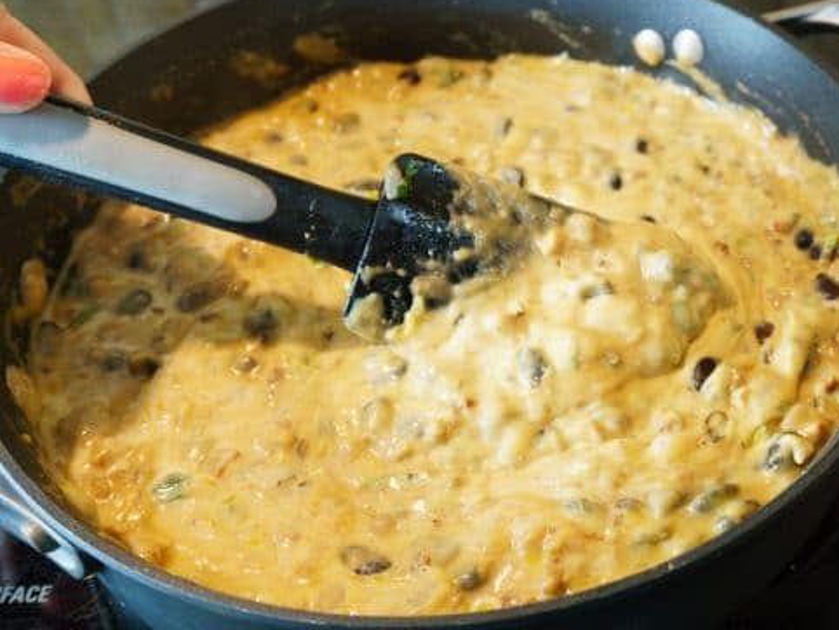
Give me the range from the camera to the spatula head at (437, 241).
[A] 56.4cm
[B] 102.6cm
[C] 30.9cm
A
